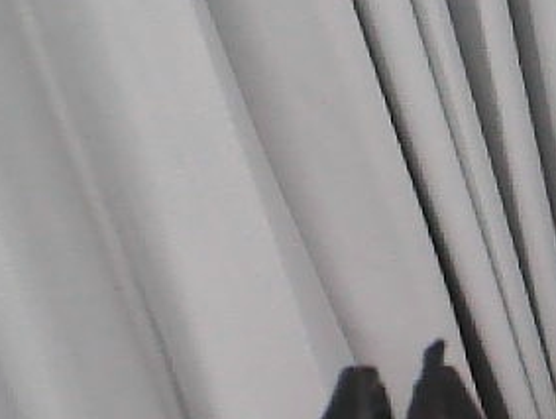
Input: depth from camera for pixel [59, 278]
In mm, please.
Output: 623 millimeters
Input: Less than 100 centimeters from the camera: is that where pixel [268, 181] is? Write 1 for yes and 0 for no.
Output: 1
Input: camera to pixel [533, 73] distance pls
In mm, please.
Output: 802 millimeters
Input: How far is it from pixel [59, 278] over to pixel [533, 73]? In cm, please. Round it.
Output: 42 centimeters
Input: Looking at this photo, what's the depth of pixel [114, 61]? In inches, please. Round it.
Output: 25 inches
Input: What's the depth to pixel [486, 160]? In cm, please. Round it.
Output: 78 centimeters
